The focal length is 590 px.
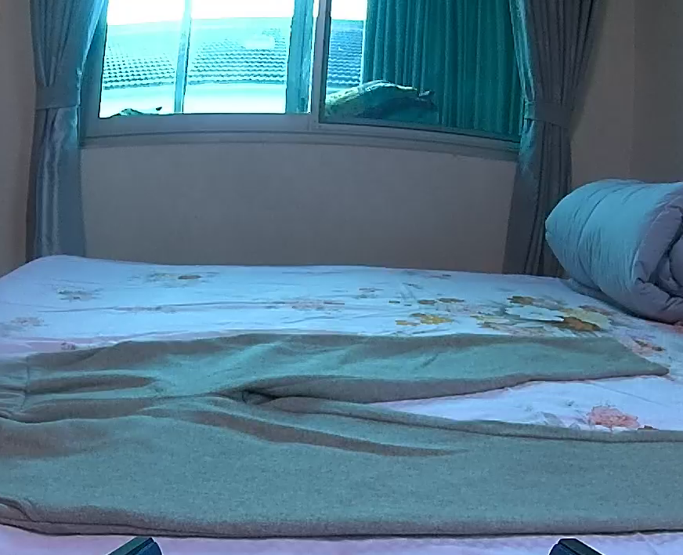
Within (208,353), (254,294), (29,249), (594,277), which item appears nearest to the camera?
(208,353)

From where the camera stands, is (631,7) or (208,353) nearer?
(208,353)

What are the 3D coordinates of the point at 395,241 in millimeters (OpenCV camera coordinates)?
(190, -133, 2110)

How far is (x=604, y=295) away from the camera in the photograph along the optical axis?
1.367 meters

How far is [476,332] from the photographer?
904 millimetres

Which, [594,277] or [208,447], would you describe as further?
[594,277]

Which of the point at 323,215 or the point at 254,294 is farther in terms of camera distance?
the point at 323,215

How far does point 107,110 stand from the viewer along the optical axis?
2090 mm

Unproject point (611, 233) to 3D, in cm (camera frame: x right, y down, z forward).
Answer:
(61.2, -12.2, 125.3)

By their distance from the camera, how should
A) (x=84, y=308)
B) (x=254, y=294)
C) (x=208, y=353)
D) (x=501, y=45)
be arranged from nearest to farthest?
(x=208, y=353)
(x=84, y=308)
(x=254, y=294)
(x=501, y=45)

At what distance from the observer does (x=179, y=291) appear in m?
1.160

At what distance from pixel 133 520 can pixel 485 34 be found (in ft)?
7.617

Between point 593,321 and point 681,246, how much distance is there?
0.279 meters

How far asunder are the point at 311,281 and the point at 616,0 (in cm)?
183.2

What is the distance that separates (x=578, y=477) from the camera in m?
0.443

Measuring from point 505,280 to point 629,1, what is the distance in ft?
4.957

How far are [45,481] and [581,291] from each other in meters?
1.421

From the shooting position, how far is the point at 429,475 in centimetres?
43.2

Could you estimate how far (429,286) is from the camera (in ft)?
4.410

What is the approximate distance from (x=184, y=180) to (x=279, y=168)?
0.332 meters

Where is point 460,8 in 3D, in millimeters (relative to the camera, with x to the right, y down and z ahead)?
(467, -1123, 2198)

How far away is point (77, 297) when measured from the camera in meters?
1.086

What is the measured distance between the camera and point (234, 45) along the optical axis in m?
2.115
